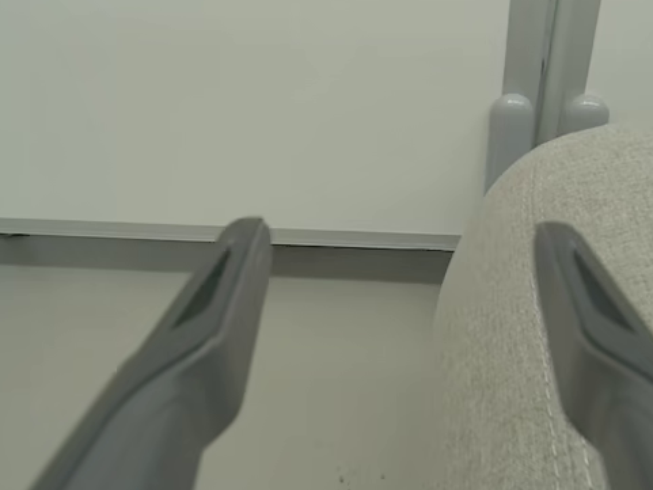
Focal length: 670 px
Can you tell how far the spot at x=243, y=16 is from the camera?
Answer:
57.7 centimetres or so.
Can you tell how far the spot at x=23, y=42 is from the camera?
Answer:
62.4 centimetres or so.
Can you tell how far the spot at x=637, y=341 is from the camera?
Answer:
8.3 centimetres or so.
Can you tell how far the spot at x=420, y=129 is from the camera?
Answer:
61.4 centimetres or so.
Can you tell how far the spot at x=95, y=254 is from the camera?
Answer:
82.5 centimetres or so.
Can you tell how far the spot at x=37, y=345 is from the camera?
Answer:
70.6 centimetres or so.
